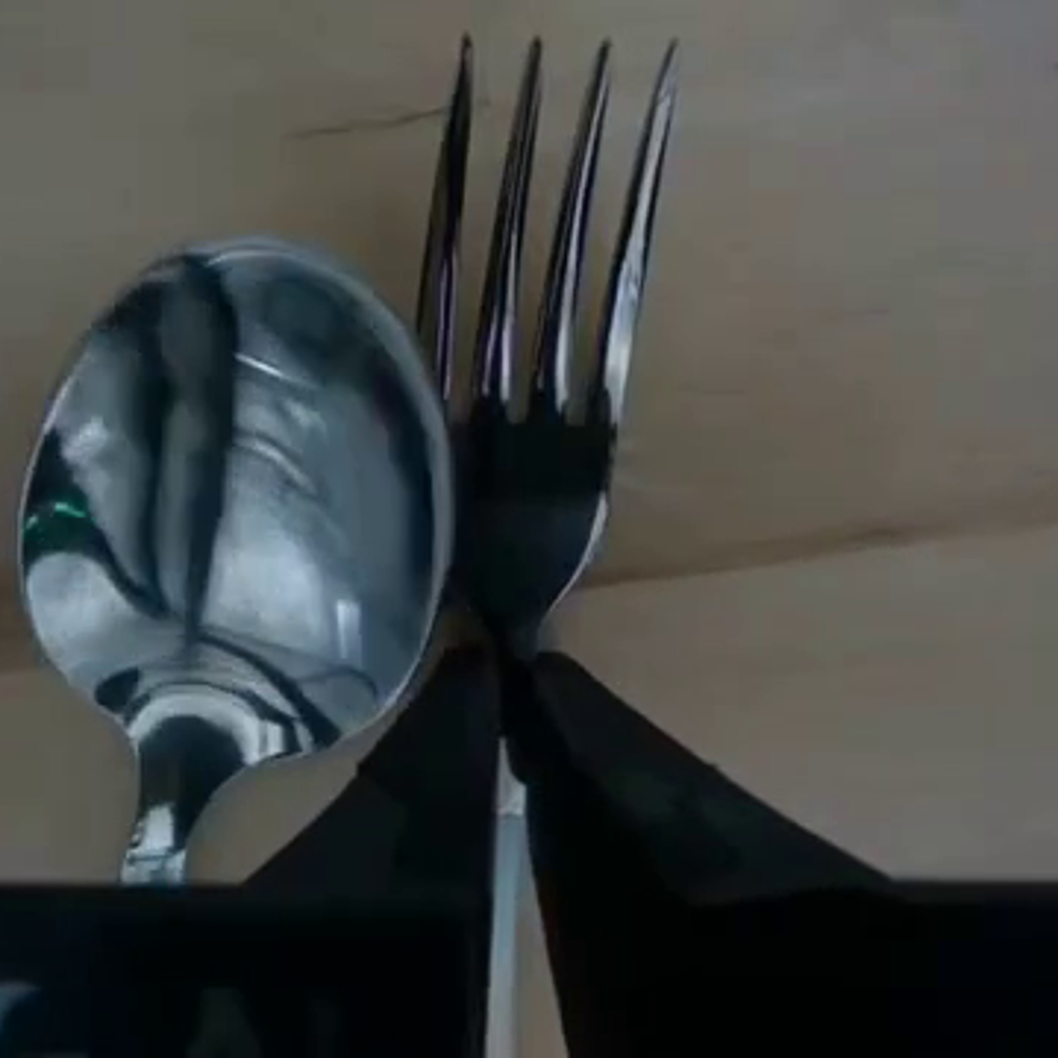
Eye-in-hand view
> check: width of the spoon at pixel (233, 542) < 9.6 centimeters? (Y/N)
Y
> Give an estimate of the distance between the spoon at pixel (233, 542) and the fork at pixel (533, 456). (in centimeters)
3.1 centimeters
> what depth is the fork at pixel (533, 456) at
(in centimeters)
9.7 centimeters
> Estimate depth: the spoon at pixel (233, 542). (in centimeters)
9.2 centimeters
